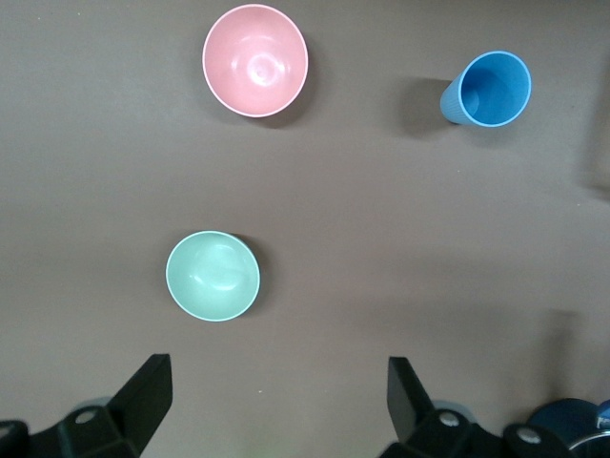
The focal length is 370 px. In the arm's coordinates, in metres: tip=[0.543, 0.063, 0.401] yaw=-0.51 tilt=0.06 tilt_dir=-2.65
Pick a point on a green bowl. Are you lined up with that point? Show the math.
Green bowl: pixel (213, 274)
Spot straight below the gripper: (306, 225)
Gap right in the picture ≈ -0.147 m
Gap up in the picture ≈ -0.075 m
Picture right, in the arm's axes = (cos(yaw), sin(yaw)) = (cos(-0.51), sin(-0.51)) = (0.873, -0.488)
Picture up, in the arm's axes = (-sin(yaw), cos(yaw)) = (0.488, 0.873)
Move = gap right × picture right + gap up × picture up = -0.147 × (0.873, -0.488) + (-0.075) × (0.488, 0.873) = (-0.165, 0.006) m
Target = tip + move = (0.543, 0.063) + (-0.165, 0.006) = (0.378, 0.069) m
Distance to move = √((-0.165)² + 0.006²) = 0.165 m
Lined up (within 0.02 m)? 0.165 ≥ 0.02, so no
